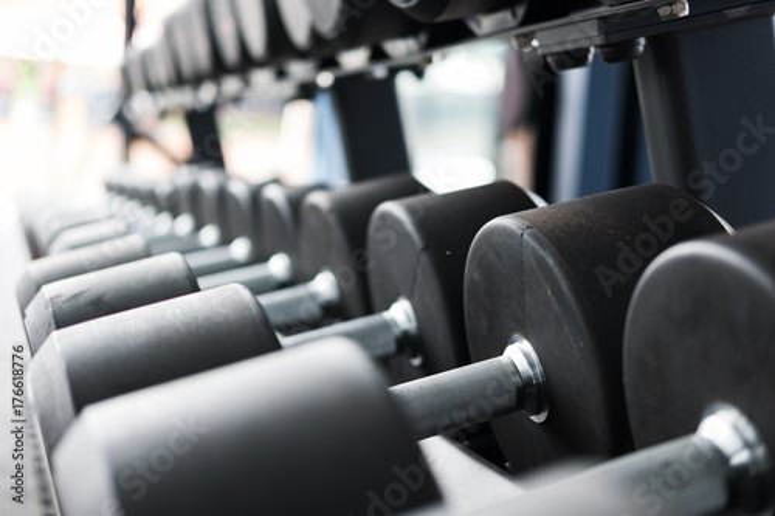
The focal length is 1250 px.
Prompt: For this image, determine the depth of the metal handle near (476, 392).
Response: 77 cm

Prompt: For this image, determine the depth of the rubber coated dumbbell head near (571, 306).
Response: 72 cm

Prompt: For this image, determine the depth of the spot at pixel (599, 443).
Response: 74 cm

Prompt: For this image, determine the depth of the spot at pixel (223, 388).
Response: 58 cm

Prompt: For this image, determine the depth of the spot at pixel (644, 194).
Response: 77 cm

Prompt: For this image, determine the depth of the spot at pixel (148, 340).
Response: 68 cm

